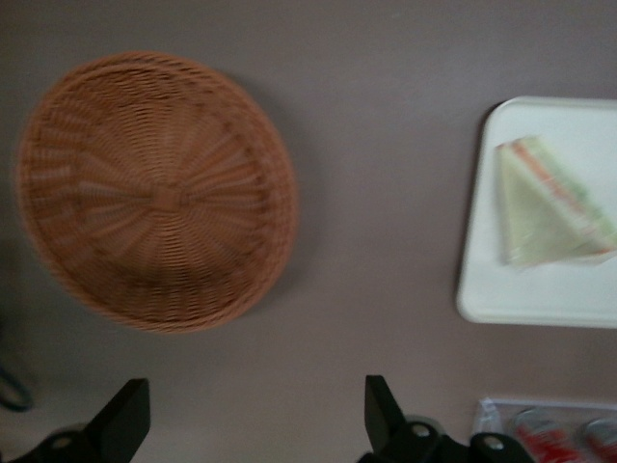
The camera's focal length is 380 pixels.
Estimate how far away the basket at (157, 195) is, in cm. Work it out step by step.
Real span ≈ 28.9 cm
Edge pixels: (17, 191), (296, 191)
Span in the image = 296 - 17 = 279 px
Depth = focal length * real span / span in the image = 380 * 28.9 / 279 = 39.4 cm
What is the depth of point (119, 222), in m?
0.437
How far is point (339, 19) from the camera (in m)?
0.391
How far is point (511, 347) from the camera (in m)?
0.482
